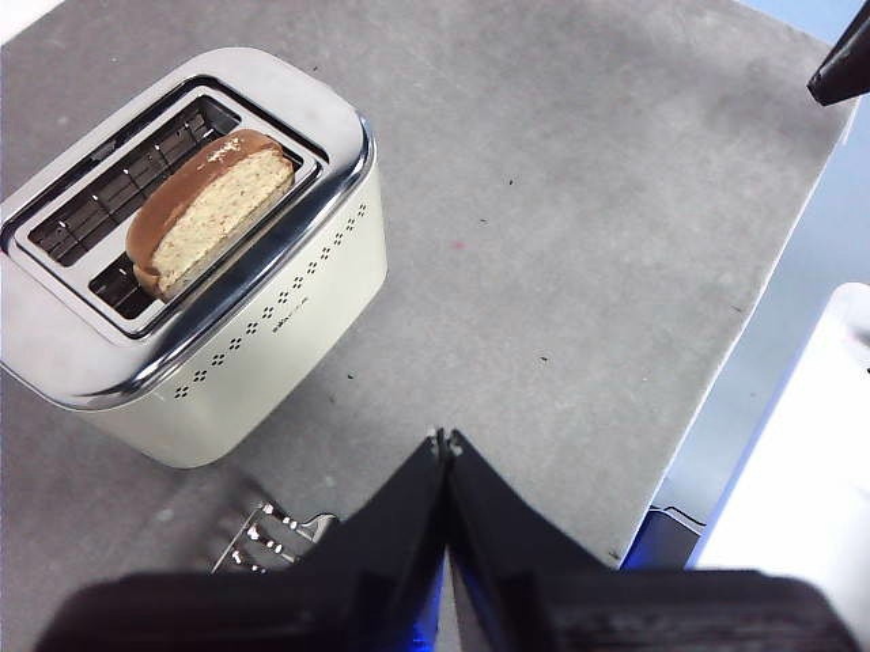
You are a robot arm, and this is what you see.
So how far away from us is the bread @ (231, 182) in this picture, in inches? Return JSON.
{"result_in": 12.6}
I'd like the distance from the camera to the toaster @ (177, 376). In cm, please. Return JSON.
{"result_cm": 34.6}
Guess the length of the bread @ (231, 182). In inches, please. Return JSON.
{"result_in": 3.9}
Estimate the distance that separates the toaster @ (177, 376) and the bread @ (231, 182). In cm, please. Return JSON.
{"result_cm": 11.3}
